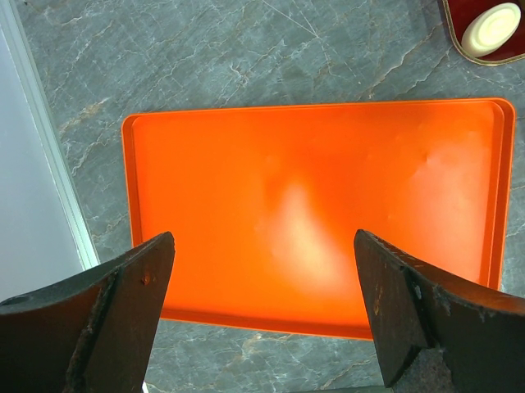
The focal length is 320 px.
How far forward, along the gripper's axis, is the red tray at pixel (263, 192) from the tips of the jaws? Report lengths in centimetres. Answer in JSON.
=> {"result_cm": 10.8}
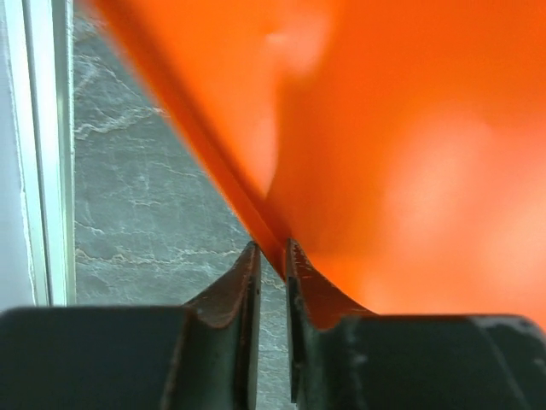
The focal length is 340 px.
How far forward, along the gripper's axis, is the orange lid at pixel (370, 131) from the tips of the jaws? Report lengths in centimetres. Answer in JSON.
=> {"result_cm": 2.1}
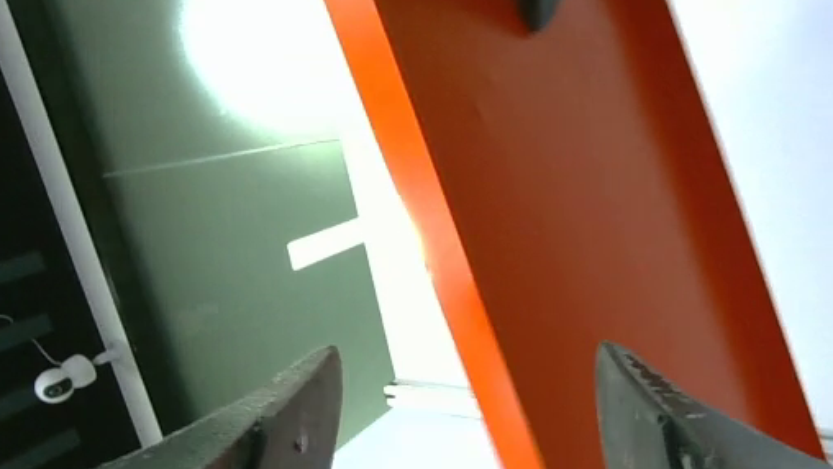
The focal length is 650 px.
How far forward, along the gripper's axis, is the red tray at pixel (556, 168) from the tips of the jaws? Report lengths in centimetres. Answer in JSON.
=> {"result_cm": 9.4}
